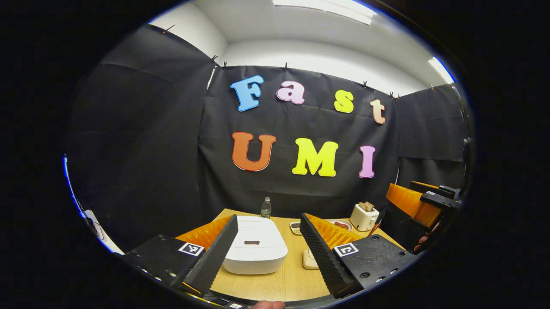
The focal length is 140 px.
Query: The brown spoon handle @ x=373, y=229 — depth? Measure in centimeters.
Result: 41.1 centimeters
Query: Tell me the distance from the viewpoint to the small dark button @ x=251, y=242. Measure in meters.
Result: 0.343 meters
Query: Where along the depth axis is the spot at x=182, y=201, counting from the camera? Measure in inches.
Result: 29.8 inches
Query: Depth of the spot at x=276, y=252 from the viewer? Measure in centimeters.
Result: 30.2 centimeters
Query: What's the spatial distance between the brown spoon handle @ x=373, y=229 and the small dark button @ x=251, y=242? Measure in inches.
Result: 20.7 inches
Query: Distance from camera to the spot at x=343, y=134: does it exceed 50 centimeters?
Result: Yes
